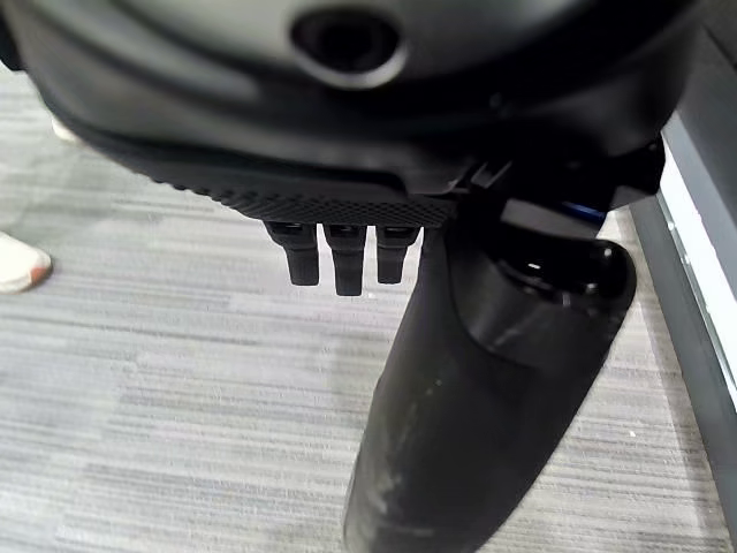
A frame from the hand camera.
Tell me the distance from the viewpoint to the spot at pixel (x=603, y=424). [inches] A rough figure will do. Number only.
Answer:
21
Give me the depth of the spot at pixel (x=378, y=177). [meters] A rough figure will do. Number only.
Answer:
0.06
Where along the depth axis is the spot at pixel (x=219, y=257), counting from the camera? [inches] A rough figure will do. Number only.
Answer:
26
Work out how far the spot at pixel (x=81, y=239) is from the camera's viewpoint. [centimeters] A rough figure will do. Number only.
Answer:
67
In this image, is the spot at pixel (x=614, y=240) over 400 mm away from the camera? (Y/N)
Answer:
Y.
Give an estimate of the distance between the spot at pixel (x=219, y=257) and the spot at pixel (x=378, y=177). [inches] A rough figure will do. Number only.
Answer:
27
